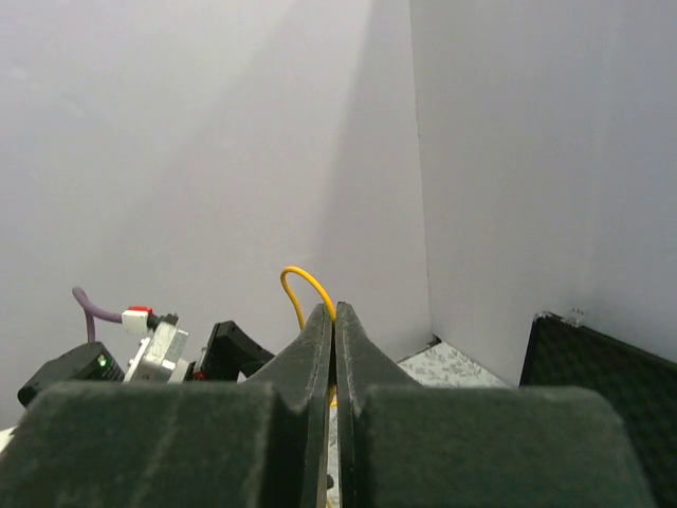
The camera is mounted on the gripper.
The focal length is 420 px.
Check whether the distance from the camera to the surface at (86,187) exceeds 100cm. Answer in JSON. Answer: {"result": false}
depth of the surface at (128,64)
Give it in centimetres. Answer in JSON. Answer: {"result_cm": 61.9}
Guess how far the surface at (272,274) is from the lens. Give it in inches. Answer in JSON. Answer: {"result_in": 32.8}
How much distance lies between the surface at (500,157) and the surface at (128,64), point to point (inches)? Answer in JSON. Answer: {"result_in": 24.7}
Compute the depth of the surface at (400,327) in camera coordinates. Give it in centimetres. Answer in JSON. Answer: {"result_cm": 104.8}
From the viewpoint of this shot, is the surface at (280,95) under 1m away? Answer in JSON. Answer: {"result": true}
